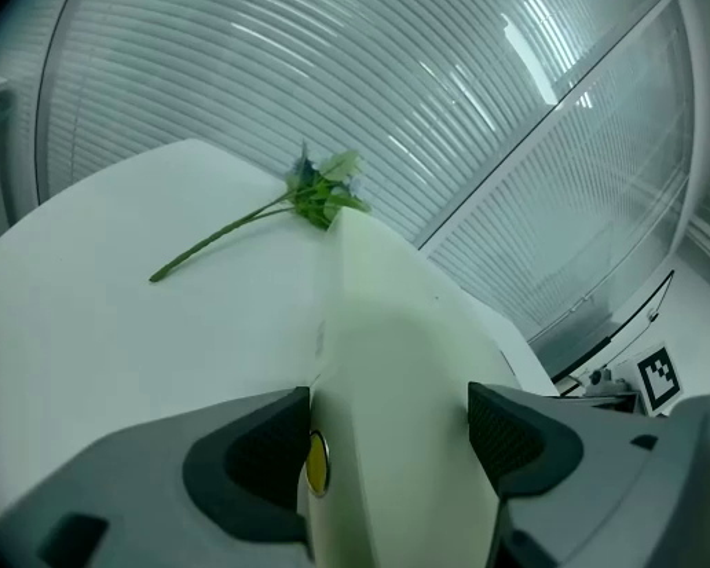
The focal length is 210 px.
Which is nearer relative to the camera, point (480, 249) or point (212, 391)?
point (212, 391)

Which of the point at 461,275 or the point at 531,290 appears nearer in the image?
the point at 461,275

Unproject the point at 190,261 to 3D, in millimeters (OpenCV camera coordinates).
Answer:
(-140, -18, 156)

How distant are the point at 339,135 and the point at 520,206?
487 millimetres

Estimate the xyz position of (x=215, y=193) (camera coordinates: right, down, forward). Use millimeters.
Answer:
(-174, -110, 225)

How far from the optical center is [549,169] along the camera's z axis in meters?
0.357

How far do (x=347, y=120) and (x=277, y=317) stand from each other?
1.151ft

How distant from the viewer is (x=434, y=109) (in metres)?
0.302

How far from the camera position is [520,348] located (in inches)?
23.32

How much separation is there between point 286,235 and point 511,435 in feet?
0.894

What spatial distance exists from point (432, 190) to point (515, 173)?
220mm

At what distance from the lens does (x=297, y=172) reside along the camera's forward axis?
0.932 ft

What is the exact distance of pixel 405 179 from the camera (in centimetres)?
39.7

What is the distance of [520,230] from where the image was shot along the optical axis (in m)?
0.481

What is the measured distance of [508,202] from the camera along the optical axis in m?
0.427

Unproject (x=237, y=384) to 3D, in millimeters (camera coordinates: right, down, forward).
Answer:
(-78, 65, 122)

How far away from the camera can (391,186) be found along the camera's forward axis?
16.00 inches

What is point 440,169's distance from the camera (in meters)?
0.384

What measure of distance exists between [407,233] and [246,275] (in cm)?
39.4

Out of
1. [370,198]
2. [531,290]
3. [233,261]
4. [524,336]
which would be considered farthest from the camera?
[524,336]

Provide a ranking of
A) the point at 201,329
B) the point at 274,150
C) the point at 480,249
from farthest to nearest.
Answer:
the point at 480,249, the point at 274,150, the point at 201,329

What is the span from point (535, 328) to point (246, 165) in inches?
53.34

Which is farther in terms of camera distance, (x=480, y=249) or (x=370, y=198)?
(x=480, y=249)
